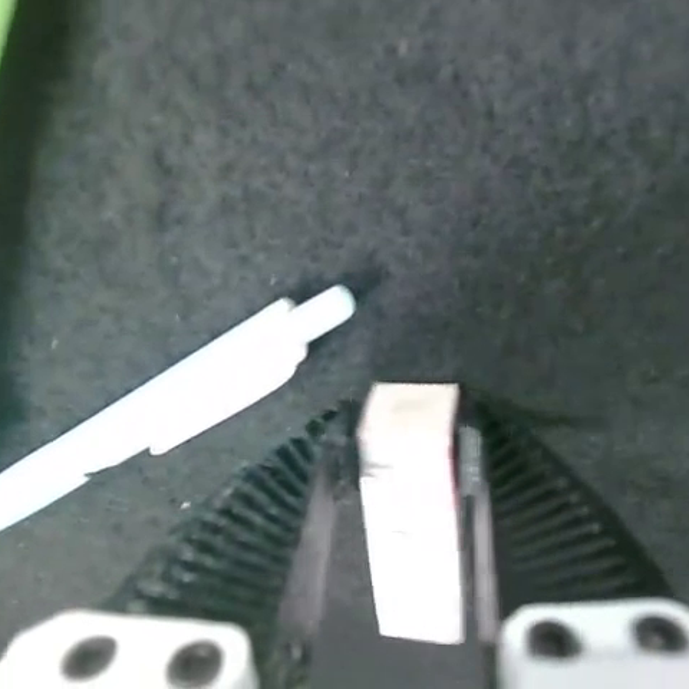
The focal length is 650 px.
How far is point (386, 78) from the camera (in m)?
0.092
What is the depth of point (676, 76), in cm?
8.8
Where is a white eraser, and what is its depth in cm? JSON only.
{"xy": [409, 494], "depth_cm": 12.4}
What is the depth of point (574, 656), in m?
0.076
